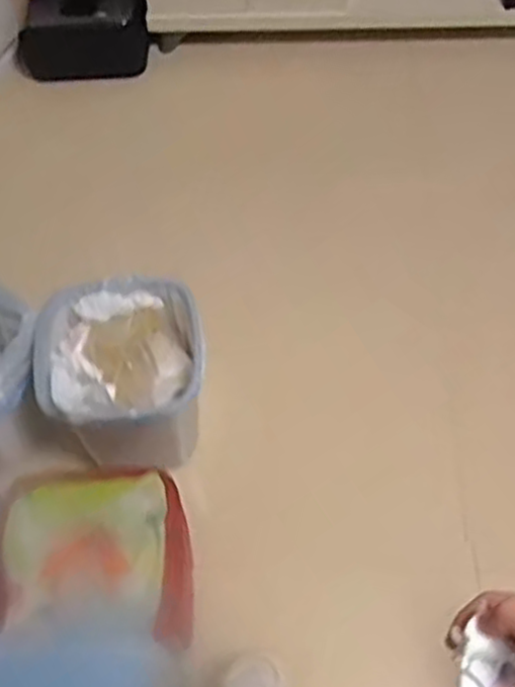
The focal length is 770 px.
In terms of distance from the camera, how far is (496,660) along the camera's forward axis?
1.484 ft

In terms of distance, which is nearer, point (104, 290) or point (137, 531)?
point (137, 531)

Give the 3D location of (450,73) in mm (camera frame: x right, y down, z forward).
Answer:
(426, -600, 1764)

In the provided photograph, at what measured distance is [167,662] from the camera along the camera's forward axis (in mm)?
922

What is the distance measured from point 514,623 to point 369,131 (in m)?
1.589

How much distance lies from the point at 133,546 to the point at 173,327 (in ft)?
1.215

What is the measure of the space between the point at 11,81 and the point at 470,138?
1084 mm

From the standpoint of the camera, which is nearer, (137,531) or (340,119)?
(137,531)

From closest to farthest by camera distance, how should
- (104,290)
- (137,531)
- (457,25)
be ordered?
1. (137,531)
2. (104,290)
3. (457,25)

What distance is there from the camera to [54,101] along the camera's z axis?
6.126 ft

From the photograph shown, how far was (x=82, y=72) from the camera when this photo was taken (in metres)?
1.829

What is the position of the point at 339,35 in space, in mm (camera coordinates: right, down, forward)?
(180, -690, 1771)

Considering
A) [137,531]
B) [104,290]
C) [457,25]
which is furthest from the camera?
[457,25]

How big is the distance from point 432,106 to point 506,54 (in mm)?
193

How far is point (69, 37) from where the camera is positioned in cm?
177.7

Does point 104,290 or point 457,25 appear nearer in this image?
point 104,290

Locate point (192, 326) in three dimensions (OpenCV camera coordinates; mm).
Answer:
(-106, -26, 1235)

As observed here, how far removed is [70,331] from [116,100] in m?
0.884

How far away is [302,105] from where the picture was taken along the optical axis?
190.1 cm

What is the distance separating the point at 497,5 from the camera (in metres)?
1.747

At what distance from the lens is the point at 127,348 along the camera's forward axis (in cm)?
120.6

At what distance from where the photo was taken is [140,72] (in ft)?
6.083

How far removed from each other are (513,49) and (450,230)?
435 mm
